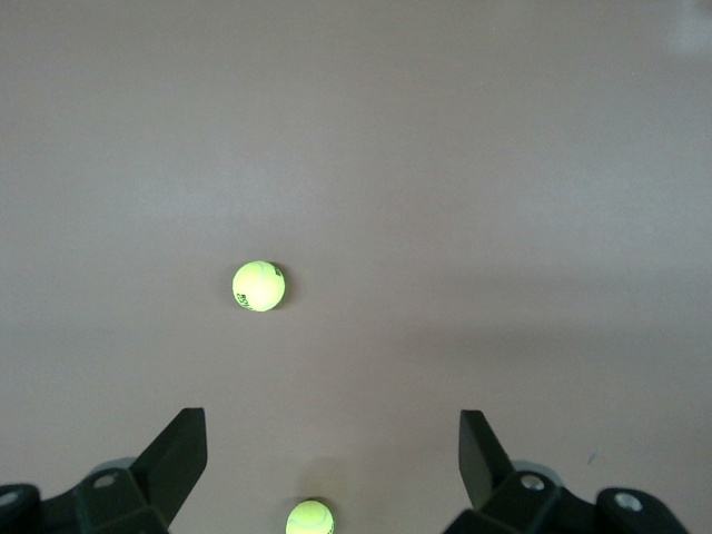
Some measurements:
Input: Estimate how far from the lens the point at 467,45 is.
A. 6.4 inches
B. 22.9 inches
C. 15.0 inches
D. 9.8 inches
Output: B
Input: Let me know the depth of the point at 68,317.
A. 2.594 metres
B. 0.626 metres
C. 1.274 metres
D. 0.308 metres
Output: B
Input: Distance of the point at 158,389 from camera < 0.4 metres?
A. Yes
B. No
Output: B
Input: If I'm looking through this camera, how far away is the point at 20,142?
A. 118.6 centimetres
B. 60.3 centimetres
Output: B
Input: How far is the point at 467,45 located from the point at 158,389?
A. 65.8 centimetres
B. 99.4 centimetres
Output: A
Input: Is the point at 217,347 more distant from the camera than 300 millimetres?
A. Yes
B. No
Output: A
